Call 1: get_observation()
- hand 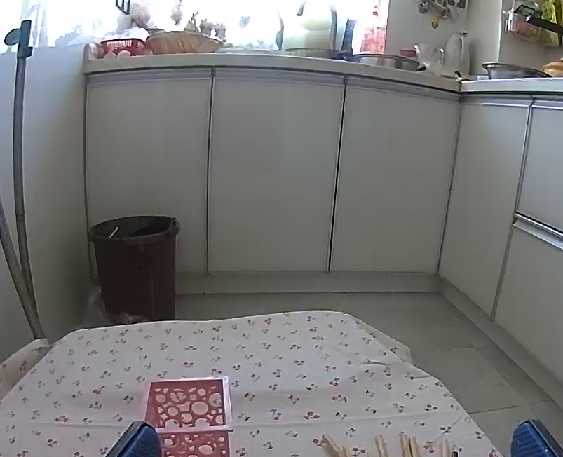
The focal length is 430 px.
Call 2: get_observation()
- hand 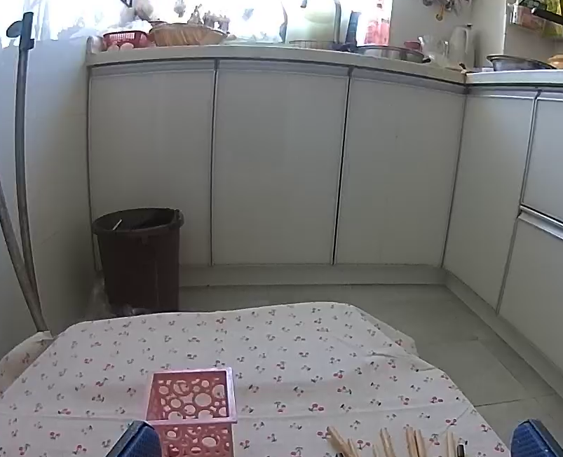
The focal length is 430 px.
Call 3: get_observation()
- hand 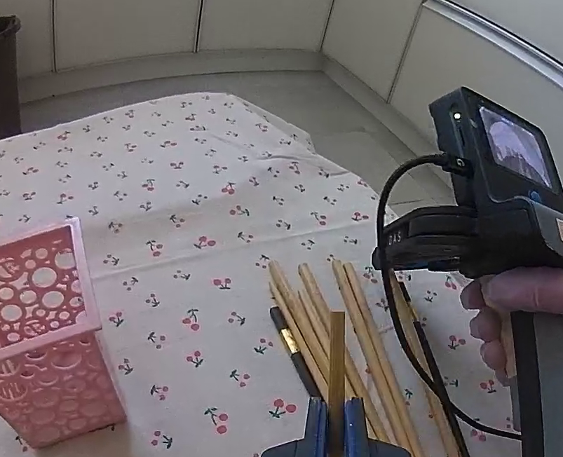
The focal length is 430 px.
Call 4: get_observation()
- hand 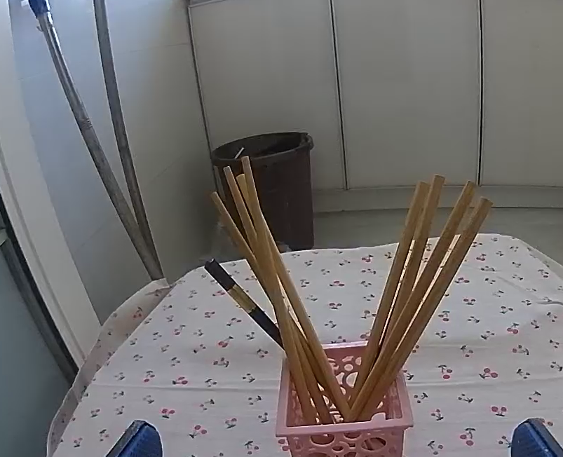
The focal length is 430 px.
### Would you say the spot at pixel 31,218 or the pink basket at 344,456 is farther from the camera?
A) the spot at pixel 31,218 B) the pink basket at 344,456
A

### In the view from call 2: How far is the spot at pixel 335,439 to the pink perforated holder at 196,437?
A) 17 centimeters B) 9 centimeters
A

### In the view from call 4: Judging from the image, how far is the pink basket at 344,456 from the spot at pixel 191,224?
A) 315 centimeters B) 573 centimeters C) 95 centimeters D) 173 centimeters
C

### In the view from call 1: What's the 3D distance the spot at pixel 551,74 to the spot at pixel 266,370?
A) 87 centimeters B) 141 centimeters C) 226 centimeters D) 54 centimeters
B

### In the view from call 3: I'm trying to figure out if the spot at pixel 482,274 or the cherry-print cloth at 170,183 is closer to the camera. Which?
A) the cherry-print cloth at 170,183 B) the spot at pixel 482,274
B

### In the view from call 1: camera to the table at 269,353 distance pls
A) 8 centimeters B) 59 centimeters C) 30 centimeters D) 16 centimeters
B

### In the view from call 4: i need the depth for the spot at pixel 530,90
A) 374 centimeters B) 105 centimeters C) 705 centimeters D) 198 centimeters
B

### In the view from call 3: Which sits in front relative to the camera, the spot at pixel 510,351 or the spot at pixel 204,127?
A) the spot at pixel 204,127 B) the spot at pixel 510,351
B

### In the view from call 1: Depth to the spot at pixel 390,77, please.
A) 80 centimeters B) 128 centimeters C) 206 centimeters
B

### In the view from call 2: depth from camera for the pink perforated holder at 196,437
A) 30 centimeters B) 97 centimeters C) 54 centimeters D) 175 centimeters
A

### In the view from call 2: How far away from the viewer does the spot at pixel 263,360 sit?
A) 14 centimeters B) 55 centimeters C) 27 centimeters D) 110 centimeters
B

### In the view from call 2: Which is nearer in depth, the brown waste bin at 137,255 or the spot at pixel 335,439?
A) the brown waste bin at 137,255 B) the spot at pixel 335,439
B

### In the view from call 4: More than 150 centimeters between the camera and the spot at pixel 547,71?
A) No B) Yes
A

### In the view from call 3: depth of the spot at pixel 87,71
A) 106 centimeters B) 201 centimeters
A

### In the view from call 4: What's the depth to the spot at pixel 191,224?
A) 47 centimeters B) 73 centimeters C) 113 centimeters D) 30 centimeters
C

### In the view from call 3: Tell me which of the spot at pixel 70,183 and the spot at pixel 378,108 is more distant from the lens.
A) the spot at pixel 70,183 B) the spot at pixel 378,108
B

